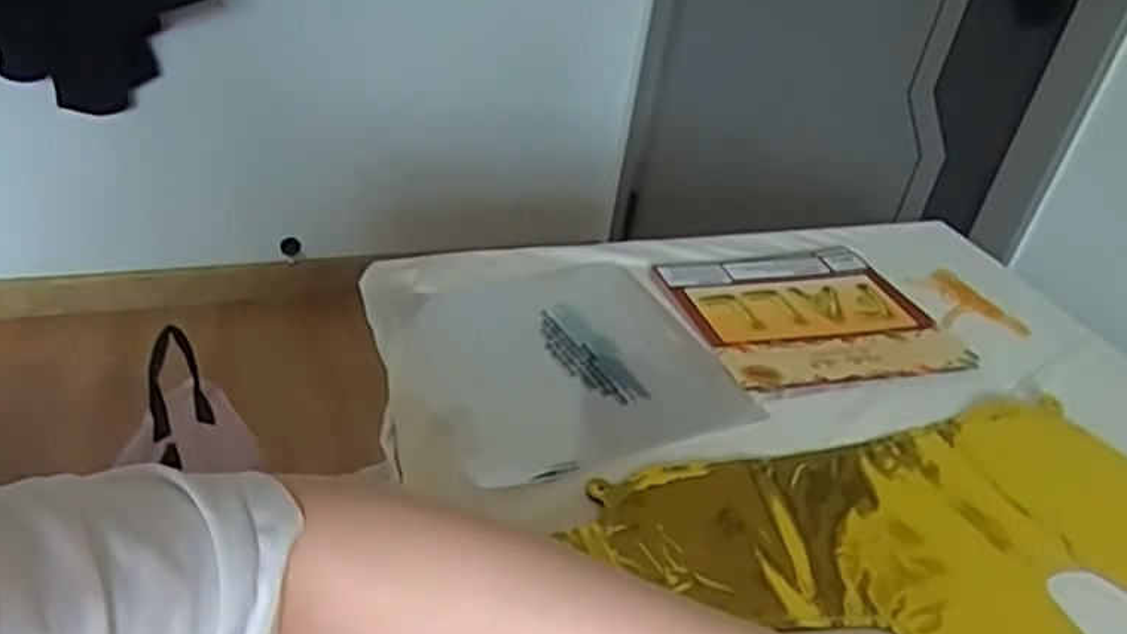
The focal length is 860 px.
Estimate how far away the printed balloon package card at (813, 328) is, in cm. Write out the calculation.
Opposite edges: (652, 267), (976, 363)
Actual size ≈ 26.6 cm
Size in the image = √((976 - 652)² + (363 - 267)²) = 338 px
Depth = focal length × actual size / size in the image = 860 × 26.6 / 338 = 67.7 cm
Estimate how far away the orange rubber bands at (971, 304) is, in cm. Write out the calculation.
Opposite edges: (933, 270), (1026, 336)
Actual size ≈ 9.7 cm
Size in the image = √((1026 - 933)² + (336 - 270)²) = 114 px
Depth = focal length × actual size / size in the image = 860 × 9.7 / 114 = 73.2 cm
